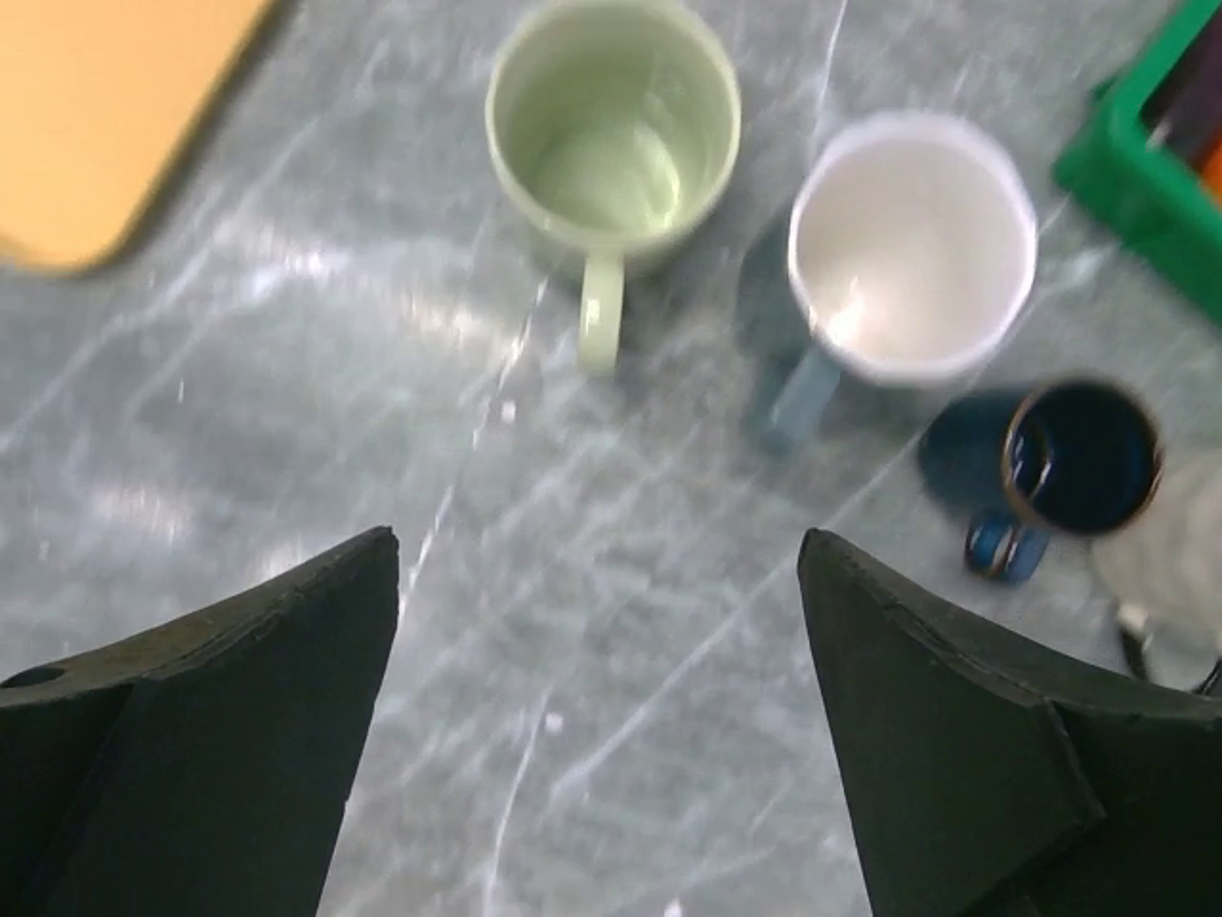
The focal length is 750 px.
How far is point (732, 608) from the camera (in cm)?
34.7
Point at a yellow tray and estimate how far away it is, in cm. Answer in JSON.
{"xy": [107, 81], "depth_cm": 31.8}
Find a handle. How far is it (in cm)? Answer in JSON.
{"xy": [604, 272], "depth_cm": 26.3}
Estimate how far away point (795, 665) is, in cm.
35.0
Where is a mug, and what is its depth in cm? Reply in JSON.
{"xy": [613, 109], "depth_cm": 31.1}
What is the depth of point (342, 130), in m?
0.330
